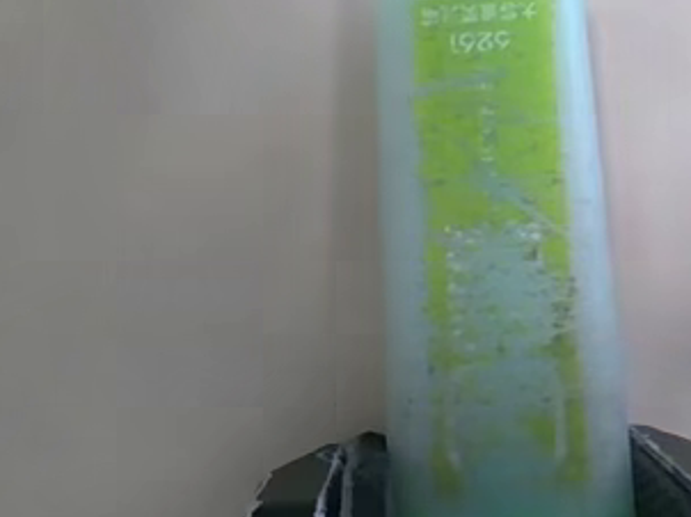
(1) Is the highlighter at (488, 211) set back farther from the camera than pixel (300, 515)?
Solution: yes
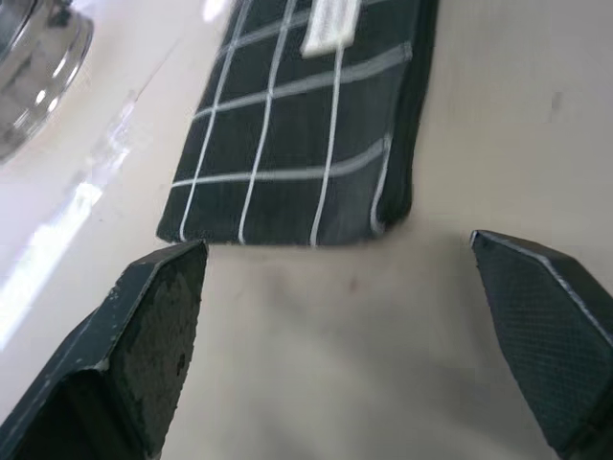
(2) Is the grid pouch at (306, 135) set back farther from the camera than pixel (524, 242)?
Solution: yes
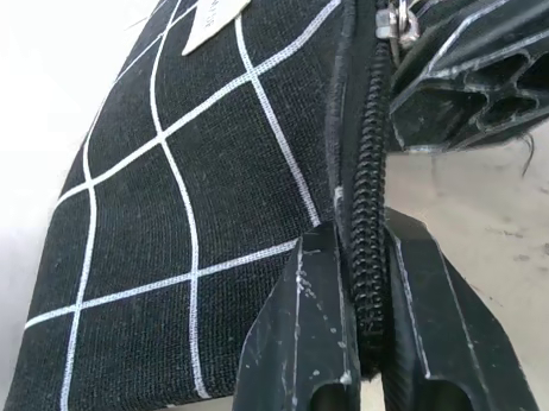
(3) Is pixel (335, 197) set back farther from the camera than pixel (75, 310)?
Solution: no
